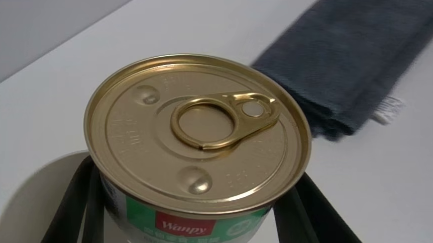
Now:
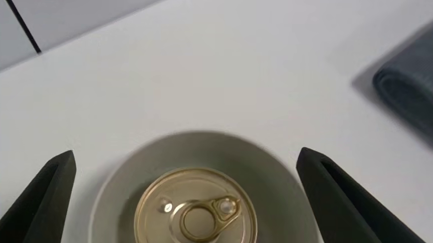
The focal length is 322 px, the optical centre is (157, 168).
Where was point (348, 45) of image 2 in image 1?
[228, 53]
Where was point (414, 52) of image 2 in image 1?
[272, 52]
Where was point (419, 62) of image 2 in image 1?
[276, 60]
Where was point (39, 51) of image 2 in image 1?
out of view
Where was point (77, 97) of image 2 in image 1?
out of view
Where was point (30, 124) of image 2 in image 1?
out of view
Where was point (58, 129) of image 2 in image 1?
out of view
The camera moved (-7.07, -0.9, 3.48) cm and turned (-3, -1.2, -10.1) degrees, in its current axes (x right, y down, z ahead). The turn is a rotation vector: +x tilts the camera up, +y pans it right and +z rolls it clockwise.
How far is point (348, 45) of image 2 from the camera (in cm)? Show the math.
In image 1: (228, 53)
Lens distortion: small
Without the rotation = (228, 53) rotated by (3, 1.2, 10.1) degrees = (258, 48)
Shift in x = 258 - 348 = -90 px
Pixels from centre = 258 - 157 = 101 px
Depth = (focal length * move right - pixels from centre * move ahead) / shift = (322 * (-7.07) - 101 * 3.48) / (-90) = (-2276.54 - 351.48) / (-90) = -2628.02 / (-90) = 29.2 cm
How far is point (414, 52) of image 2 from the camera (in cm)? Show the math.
In image 1: (272, 52)
Lens distortion: small
Without the rotation = (272, 52) rotated by (3, 1.2, 10.1) degrees = (303, 55)
Shift in x = 303 - 414 = -111 px
Pixels from centre = 303 - 157 = 146 px
Depth = (focal length * move right - pixels from centre * move ahead) / shift = (322 * (-7.07) - 146 * 3.48) / (-111) = (-2276.54 - 508.08) / (-111) = -2784.62 / (-111) = 25.1 cm
